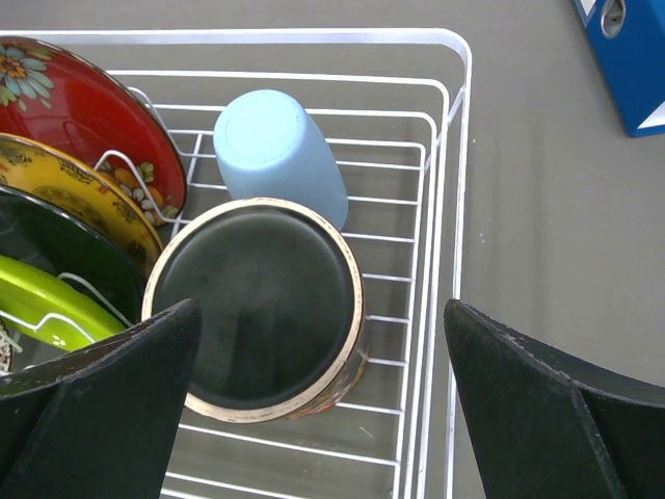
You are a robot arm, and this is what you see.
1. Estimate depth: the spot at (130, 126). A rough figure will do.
26 cm
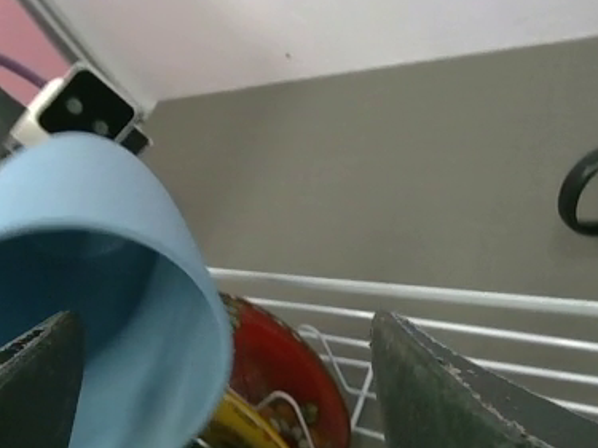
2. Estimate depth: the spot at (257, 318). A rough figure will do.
40 cm
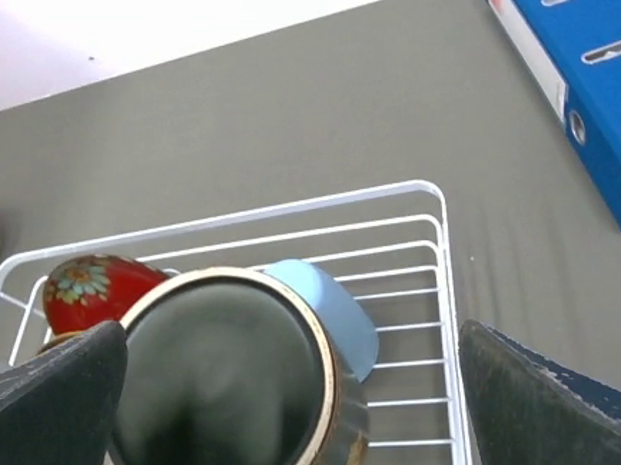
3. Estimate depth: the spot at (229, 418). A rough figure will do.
21 cm
